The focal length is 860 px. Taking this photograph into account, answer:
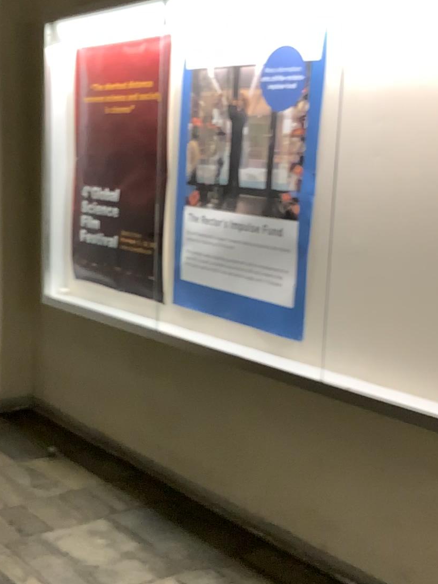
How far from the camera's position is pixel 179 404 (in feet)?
12.7

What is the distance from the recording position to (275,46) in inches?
125

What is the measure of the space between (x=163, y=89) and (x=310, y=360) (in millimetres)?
1400

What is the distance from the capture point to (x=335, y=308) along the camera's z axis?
3070mm

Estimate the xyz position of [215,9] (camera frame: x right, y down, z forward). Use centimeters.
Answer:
(-2, -110, 337)

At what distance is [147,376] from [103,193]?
92 centimetres

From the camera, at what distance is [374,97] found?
2.86 m

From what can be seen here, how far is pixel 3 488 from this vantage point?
3.87 metres

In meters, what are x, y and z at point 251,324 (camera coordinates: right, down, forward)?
(0.13, 0.13, 3.43)

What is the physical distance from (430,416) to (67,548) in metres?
1.50

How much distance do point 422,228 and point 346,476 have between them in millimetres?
947

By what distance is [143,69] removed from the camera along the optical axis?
12.7 ft

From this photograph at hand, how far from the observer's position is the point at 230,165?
11.2 feet

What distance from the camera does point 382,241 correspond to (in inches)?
114

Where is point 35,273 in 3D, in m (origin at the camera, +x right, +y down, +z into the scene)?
(-1.05, -0.11, 4.87)

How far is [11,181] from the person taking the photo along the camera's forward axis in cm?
476
